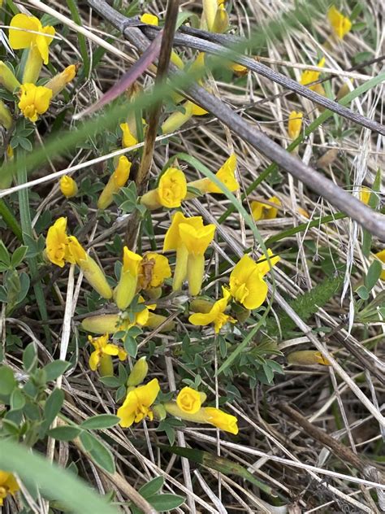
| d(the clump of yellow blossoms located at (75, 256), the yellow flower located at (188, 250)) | 0.032 m |
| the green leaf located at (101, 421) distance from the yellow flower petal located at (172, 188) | 0.066 m |
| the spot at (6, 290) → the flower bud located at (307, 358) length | 0.094 m |
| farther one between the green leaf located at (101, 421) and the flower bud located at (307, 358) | The flower bud |
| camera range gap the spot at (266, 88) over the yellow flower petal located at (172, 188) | 0.133 m |
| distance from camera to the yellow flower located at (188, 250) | 0.262 m |
